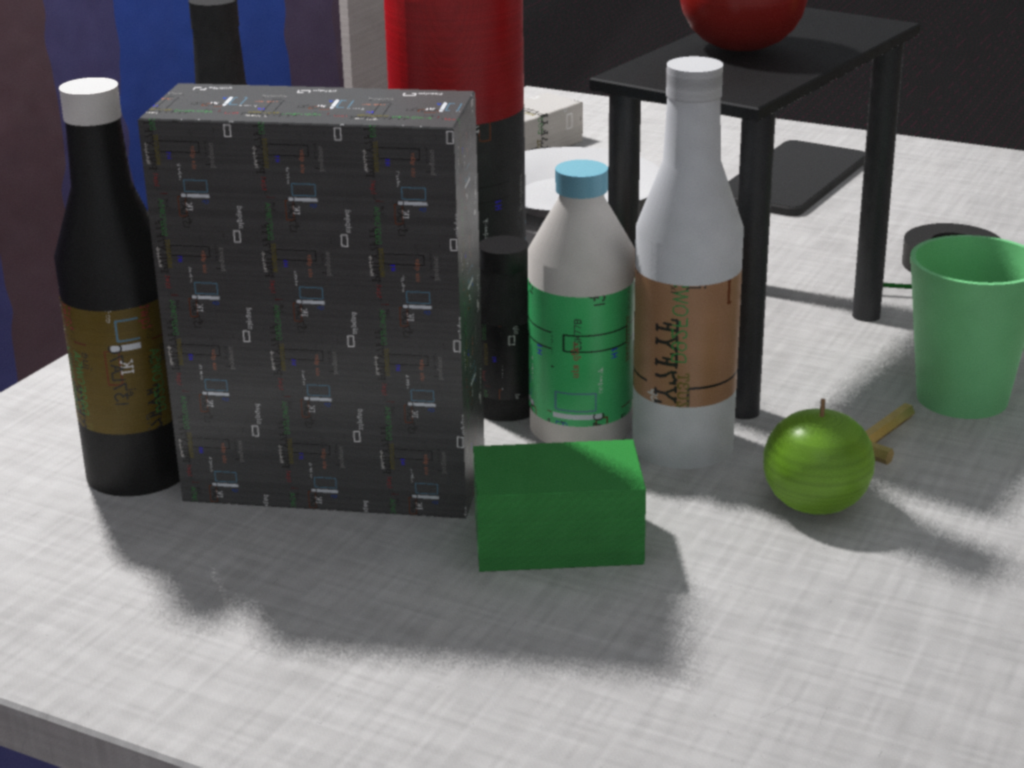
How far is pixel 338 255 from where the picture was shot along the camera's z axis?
881 millimetres

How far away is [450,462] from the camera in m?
0.926

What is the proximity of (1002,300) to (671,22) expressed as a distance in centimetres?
355.7

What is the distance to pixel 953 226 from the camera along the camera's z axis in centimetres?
127.5

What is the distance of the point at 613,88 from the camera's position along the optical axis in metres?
0.992

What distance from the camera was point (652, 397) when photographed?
97.7 centimetres

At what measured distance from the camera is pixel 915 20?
4.412m

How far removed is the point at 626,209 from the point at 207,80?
275 millimetres

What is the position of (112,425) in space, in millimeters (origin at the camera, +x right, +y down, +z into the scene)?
(-222, 23, 950)

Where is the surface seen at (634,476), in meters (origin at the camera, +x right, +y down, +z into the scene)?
(0.064, 0.048, 0.888)

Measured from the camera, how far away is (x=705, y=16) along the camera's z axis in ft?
3.336

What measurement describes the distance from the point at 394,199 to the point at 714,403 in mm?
232

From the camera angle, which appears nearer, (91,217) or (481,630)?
(481,630)

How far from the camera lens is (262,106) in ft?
2.884

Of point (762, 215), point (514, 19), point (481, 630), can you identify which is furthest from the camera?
point (514, 19)

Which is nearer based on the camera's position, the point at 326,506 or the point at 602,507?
the point at 602,507

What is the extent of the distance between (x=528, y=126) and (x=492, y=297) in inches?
19.17
